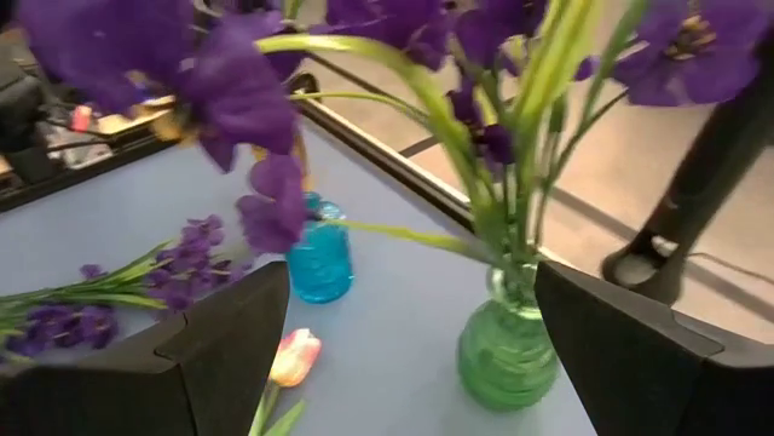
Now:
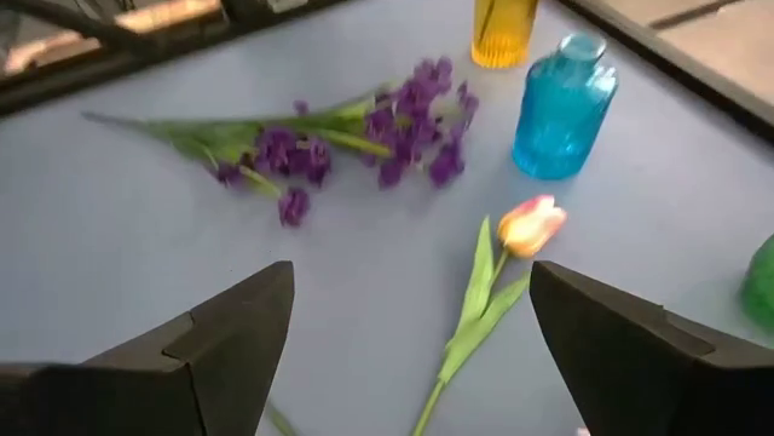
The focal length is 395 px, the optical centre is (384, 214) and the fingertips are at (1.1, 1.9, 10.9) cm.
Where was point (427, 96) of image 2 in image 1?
[200, 250]
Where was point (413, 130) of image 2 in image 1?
[192, 280]
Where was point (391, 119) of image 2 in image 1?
[170, 275]
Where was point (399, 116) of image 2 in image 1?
[177, 272]
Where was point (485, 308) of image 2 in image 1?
out of view
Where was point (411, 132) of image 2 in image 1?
[191, 282]
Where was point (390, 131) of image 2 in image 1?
[170, 285]
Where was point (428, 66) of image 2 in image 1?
[197, 226]
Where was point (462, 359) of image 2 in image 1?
out of view
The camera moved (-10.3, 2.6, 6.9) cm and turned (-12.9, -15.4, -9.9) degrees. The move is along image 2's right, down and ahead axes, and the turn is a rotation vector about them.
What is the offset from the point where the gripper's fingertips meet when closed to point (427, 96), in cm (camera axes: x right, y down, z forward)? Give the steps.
Match in image 1: (200, 250)
Lens distortion: small
With the camera's turn undone = (200, 250) rotated by (12.9, 15.4, 9.9) degrees = (320, 140)
Disparity in x = 320 - 427 = -107 px
Pixels from centre = 320 - 384 = -64 px
Depth = (focal length × move right - pixels from centre × move ahead) / disparity = (395 × (-10.3) - (-64) × 6.9) / (-107) = (-4068.5 - (-441.6)) / (-107) = -3626.9 / (-107) = 33.9 cm
Right of the camera = (x - centre x) × depth / focal length = (427 - 384) × 33.9 / 395 = 3.7 cm
Down from the camera = (y - centre y) × depth / focal length = (96 - 214) × 33.9 / 395 = -10.1 cm
From the fingertips = (right, down, depth) - fingertips = (3.7, -10.1, 33.9) - (1.1, 1.9, 10.9) = (2.6, -12.0, 23.0) cm
Is that point where the fingertips would close? no
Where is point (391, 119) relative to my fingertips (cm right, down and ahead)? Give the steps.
Match in image 1: (170, 275)
Lens distortion: small
With the camera's turn undone = (170, 275) rotated by (12.9, 15.4, 9.9) degrees = (293, 159)
Disparity in x = 293 - 391 = -98 px
Pixels from centre = 293 - 384 = -91 px
Depth = (focal length × move right - pixels from centre × move ahead) / disparity = (395 × (-10.3) - (-91) × 6.9) / (-98) = (-4068.5 - (-627.9)) / (-98) = -3440.6 / (-98) = 35.1 cm
Right of the camera = (x - centre x) × depth / focal length = (391 - 384) × 35.1 / 395 = 0.6 cm
Down from the camera = (y - centre y) × depth / focal length = (119 - 214) × 35.1 / 395 = -8.4 cm
From the fingertips = (right, down, depth) - fingertips = (0.6, -8.4, 35.1) - (1.1, 1.9, 10.9) = (-0.5, -10.3, 24.2) cm
Is that point where the fingertips would close? no
